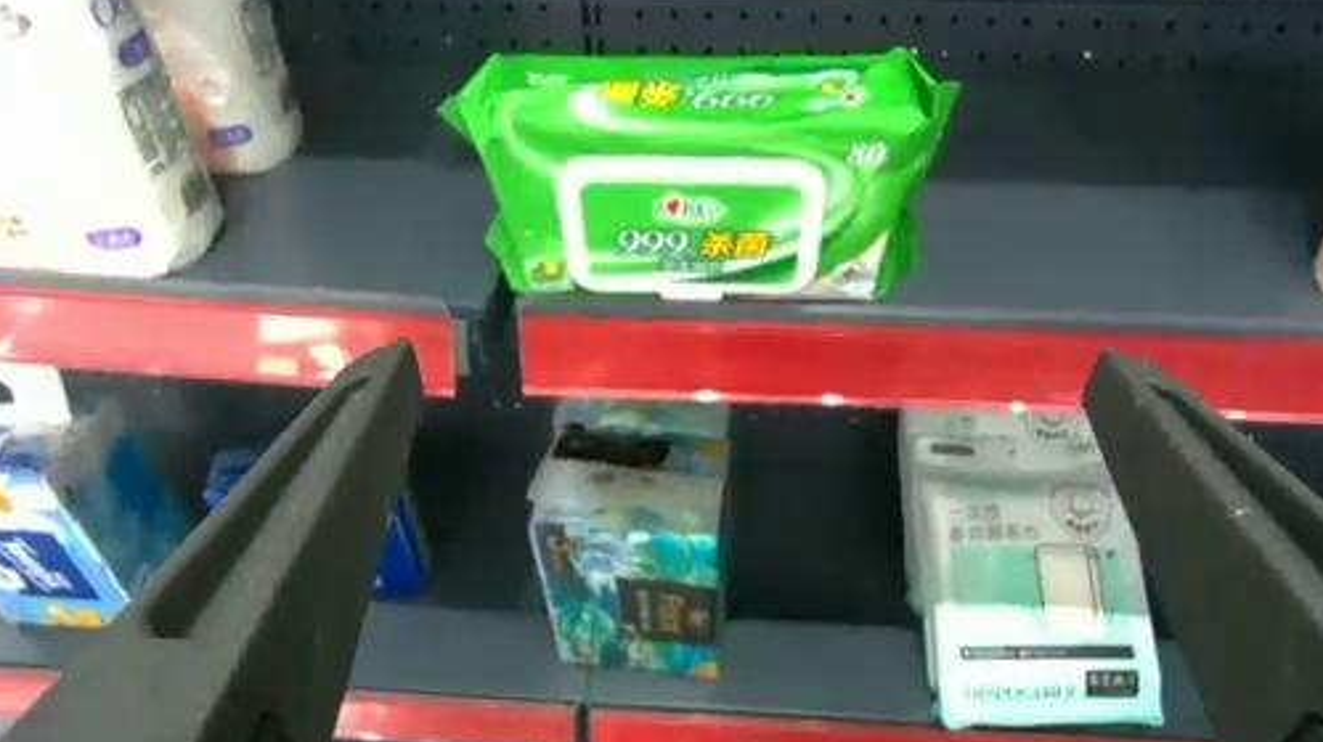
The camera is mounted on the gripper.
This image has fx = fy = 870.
* **the green wipes pack seen at (x=703, y=176) aperture needed:** 108 mm
* **the blue box seen at (x=404, y=573) camera depth:** 754 mm
* **the green wipes pack seen at (x=703, y=176) range from camera:** 367 mm
* **the teal box seen at (x=43, y=504) distance from lens:** 645 mm
* **the green wipes pack seen at (x=703, y=176) longest dimension:** 187 mm
* **spatial distance the green wipes pack seen at (x=703, y=176) to the blue box seen at (x=404, y=573):** 522 mm
